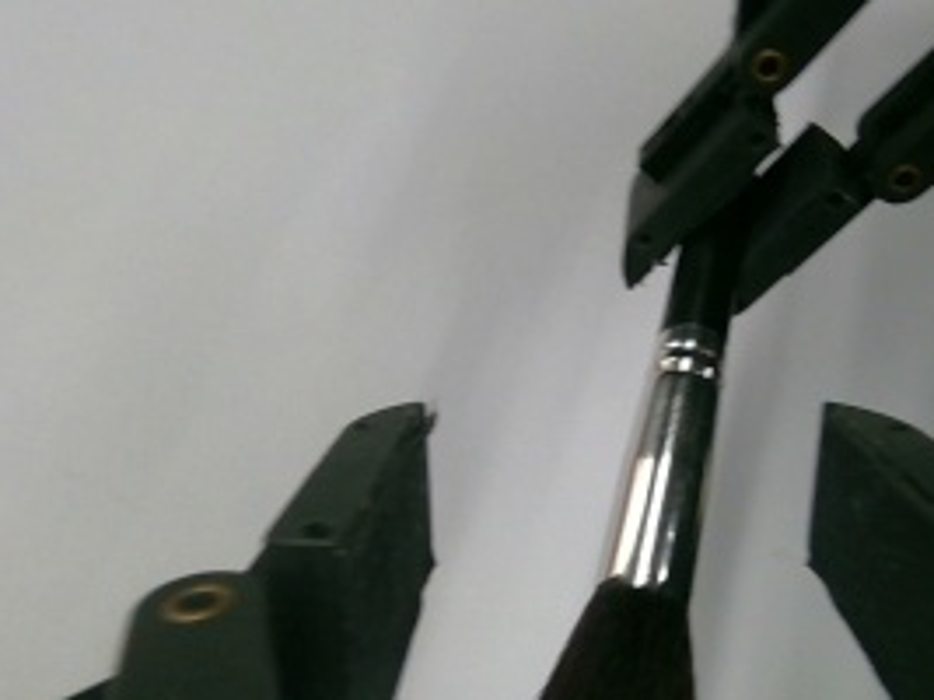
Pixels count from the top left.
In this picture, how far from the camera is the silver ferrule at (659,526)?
10.7 centimeters
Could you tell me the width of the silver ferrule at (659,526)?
1.1 centimeters
